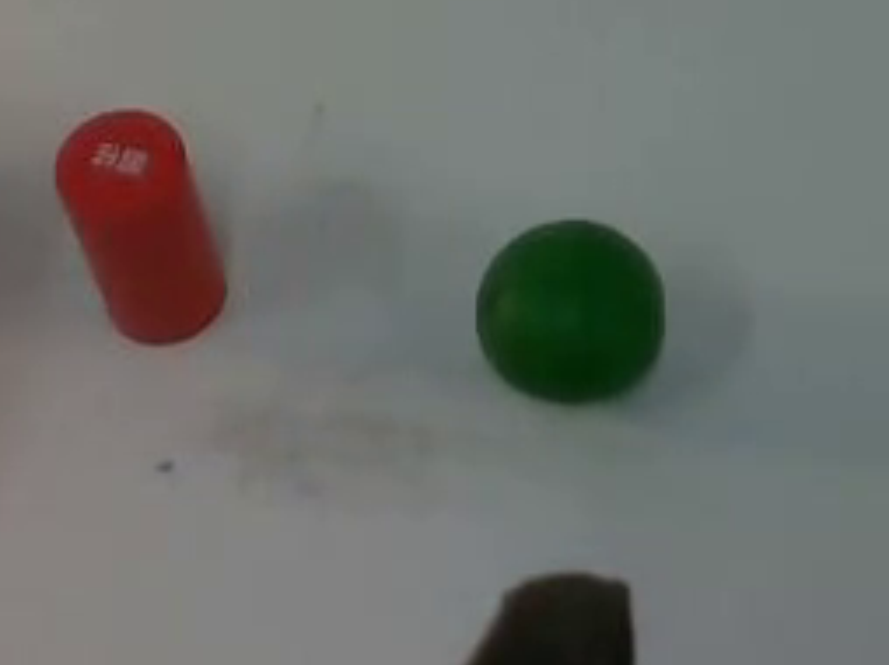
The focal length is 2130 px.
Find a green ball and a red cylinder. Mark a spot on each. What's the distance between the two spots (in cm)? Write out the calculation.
Green ball: at (568, 295), depth ~ 49.1 cm
Red cylinder: at (124, 169), depth ~ 47.9 cm
Gap across the image ~ 10.3 cm
Depth gap = 49.1 - 47.9 = 1.2 cm
Straight-line distance = sqrt(gap across the image**2 + depth gap**2) = sqrt(10.3**2 + 1.2**2) = 10.4 cm
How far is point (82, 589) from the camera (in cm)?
48.4
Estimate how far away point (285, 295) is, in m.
0.531
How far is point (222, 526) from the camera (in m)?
0.494
